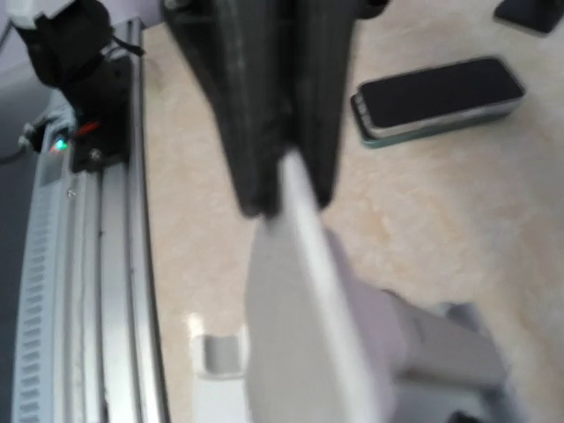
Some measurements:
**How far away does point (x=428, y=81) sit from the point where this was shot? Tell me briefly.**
Around 39.8 cm.

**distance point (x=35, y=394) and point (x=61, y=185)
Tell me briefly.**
Close to 22.2 cm.

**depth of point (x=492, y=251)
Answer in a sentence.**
It's about 31.2 cm away.

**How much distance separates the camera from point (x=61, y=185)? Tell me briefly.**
About 45.0 cm.

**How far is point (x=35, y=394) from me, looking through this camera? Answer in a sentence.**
That's 31.6 cm.

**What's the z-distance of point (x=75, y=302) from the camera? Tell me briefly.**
36.0 cm.

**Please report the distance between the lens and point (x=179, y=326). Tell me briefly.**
Estimated at 33.1 cm.

